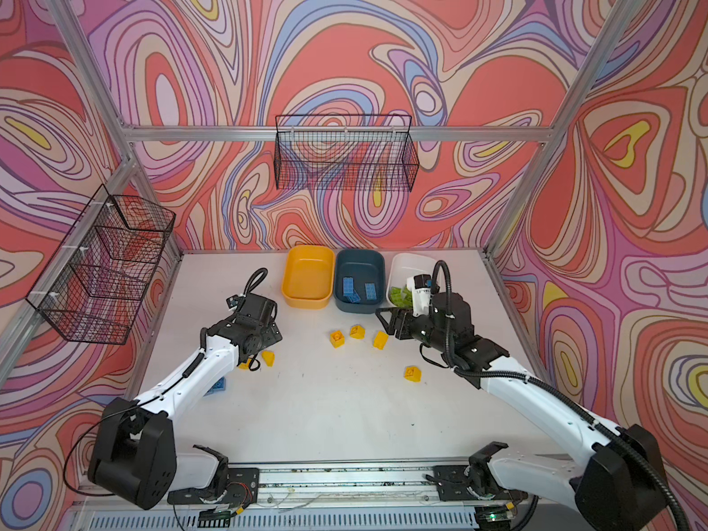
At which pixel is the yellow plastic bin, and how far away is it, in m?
(307, 283), 1.129 m
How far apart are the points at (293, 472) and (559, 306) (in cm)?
84.7
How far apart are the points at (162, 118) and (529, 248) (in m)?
1.178
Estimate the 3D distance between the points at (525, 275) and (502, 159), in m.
0.381
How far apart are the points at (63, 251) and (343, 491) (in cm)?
81.5
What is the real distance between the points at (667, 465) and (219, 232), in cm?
131.7
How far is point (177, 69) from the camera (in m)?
0.828
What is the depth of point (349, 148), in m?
0.998
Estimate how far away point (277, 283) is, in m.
1.124
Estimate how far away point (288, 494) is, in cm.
73.7
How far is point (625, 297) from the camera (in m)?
0.718
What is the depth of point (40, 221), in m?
0.666
